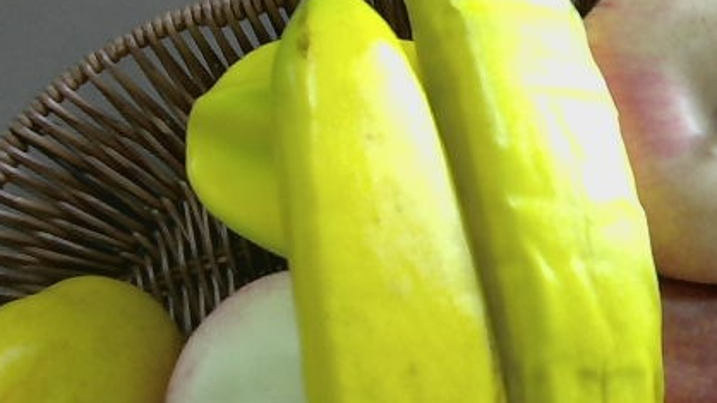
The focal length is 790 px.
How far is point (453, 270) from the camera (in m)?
0.153
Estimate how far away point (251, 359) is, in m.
0.185
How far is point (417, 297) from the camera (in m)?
0.151
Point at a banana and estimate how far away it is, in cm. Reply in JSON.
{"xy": [512, 79], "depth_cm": 16.6}
